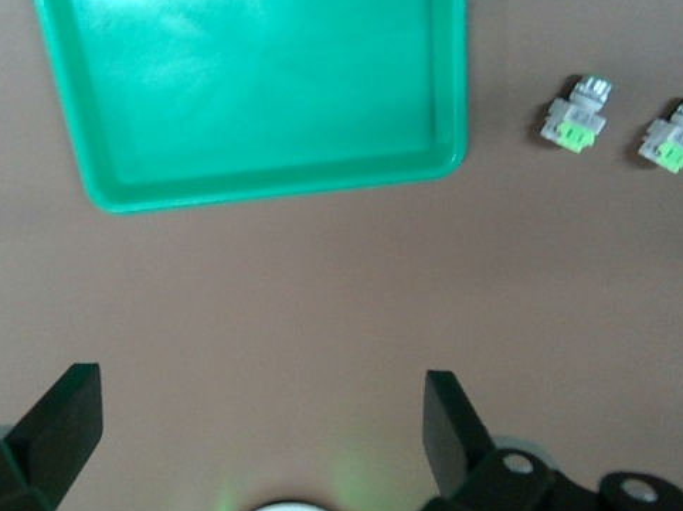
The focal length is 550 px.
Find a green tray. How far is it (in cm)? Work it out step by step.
Location: (257, 36)
Opposite edges: (52, 61), (464, 12)
Size in pixels = √((464 - 52)² + (61 - 12)²) = 415 px
Physical size ≈ 33.7 cm
Depth = focal length · physical size / size in pixels = 550 · 33.7 / 415 = 44.7 cm
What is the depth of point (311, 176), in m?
0.494
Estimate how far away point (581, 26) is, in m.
0.468
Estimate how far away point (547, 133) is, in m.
0.482
